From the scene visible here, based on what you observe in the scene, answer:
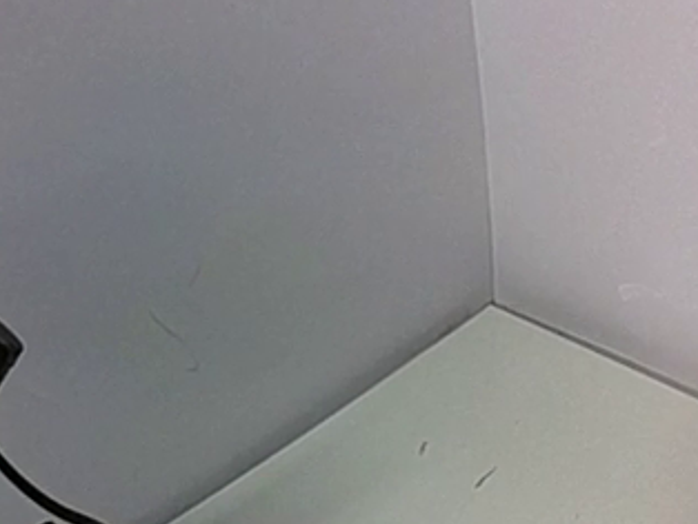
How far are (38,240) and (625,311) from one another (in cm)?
51.1

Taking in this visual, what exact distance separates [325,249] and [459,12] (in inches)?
9.74

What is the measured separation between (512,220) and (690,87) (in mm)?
250

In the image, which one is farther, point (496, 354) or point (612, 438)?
point (496, 354)

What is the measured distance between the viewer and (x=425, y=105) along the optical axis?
662 millimetres

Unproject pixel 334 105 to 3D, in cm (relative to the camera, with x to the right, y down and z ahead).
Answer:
(-1.0, -12.3, 59.1)

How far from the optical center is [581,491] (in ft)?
1.802

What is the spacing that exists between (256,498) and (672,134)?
17.48 inches

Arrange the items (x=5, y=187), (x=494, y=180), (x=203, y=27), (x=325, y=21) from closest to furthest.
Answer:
(x=5, y=187) < (x=203, y=27) < (x=325, y=21) < (x=494, y=180)

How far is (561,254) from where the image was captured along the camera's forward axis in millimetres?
716

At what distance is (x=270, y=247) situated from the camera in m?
0.587

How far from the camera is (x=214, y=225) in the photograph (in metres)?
0.546

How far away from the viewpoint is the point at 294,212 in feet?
1.943

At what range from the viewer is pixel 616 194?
639 millimetres

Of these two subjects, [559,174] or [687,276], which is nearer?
[687,276]

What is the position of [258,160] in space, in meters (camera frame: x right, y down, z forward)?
(-0.065, -0.075, 0.556)

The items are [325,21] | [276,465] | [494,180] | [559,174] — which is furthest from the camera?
[494,180]

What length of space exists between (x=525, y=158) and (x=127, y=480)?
454mm

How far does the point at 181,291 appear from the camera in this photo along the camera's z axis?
541mm

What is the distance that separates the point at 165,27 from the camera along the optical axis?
1.562 feet

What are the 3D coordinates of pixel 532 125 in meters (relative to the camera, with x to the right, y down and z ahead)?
(0.168, -0.126, 0.682)

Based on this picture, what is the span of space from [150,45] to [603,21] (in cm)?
35.4

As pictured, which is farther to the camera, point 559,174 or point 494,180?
point 494,180
